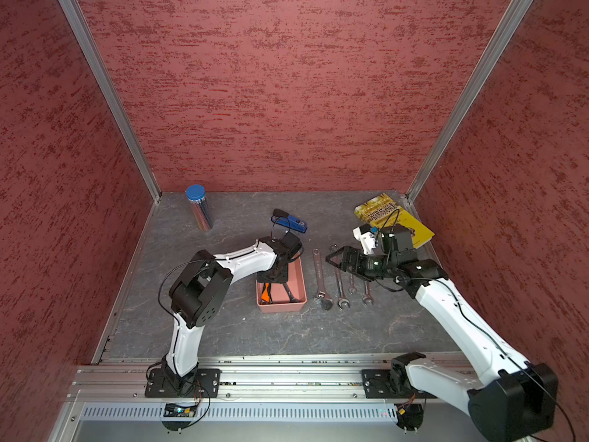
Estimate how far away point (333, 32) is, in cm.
76.6
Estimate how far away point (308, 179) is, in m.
1.210
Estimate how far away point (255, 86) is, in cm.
88.2
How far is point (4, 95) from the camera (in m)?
0.557
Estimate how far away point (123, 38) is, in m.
0.783
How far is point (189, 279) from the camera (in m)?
0.534
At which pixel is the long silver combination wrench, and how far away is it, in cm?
(322, 293), 92.7 cm
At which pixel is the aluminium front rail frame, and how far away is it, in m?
(300, 400), 0.735 m
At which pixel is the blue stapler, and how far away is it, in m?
(278, 216), 1.124 m
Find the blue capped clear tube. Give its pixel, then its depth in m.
(195, 193), 0.954 m
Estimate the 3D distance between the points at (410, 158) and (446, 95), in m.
0.269
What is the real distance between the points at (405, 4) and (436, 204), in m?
0.716
